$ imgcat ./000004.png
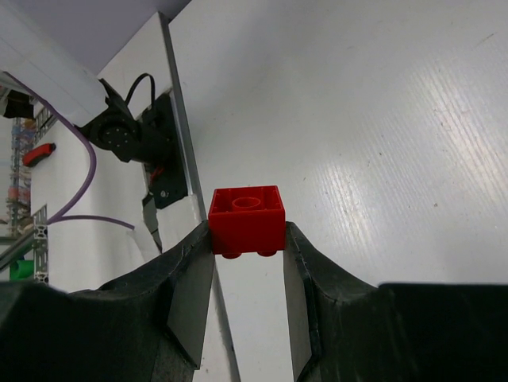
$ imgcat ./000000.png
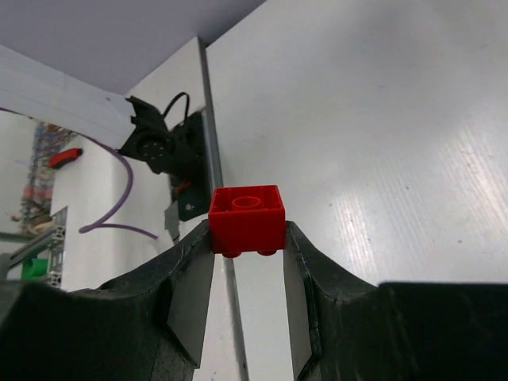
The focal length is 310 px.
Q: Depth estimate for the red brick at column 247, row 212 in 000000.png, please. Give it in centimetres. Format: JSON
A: {"value_cm": 12.9}
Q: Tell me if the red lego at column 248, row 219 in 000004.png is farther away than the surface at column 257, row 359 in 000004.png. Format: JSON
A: {"value": false}
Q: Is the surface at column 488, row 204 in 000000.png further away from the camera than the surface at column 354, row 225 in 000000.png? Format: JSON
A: {"value": false}
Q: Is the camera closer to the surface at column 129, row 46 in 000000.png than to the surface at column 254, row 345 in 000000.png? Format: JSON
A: {"value": false}
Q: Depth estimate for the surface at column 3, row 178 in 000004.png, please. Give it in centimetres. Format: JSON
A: {"value_cm": 193.7}
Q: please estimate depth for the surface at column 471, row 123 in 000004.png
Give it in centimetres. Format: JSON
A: {"value_cm": 28.3}
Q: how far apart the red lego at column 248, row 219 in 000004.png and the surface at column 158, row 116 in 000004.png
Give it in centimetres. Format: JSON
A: {"value_cm": 47.1}
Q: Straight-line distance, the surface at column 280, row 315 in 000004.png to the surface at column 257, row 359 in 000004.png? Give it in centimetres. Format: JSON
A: {"value_cm": 6.4}
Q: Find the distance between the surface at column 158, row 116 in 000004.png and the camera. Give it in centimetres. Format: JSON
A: {"value_cm": 54.5}
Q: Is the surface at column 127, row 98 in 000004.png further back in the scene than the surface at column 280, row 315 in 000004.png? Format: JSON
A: {"value": true}
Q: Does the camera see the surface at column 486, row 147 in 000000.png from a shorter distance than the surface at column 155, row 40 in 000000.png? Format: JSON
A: {"value": true}
